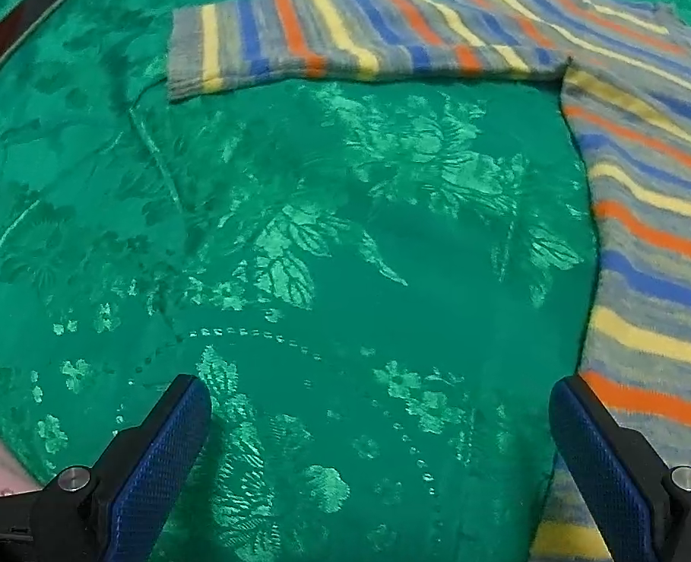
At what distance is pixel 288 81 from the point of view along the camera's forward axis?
0.233m

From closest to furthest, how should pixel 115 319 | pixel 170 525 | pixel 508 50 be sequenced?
pixel 170 525, pixel 115 319, pixel 508 50

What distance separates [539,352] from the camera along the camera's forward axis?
0.510ft

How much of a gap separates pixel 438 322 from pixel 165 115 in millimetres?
173

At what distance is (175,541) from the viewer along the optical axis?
0.121 meters

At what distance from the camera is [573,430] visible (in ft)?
0.324

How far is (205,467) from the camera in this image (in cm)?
13.3

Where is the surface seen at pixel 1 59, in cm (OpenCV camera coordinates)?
(-28.8, -17.3, 27.2)

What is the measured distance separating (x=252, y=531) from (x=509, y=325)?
4.41 inches

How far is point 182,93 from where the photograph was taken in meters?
0.227

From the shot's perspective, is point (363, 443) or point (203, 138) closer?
point (363, 443)

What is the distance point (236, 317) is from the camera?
0.160 meters

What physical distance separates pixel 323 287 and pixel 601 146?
0.159 m

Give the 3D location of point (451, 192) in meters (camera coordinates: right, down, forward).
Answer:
(0.045, -0.038, 0.193)

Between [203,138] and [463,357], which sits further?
[203,138]

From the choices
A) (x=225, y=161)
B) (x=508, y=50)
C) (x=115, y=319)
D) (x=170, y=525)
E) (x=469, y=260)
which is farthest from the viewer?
(x=508, y=50)

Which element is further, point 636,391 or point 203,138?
point 203,138

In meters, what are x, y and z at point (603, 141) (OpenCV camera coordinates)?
(0.133, -0.072, 0.207)

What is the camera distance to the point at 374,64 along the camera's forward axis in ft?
0.763

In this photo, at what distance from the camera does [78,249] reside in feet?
0.556

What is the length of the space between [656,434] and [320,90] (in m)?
0.222

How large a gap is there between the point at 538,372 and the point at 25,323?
19.1cm

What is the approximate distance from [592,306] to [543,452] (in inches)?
2.49
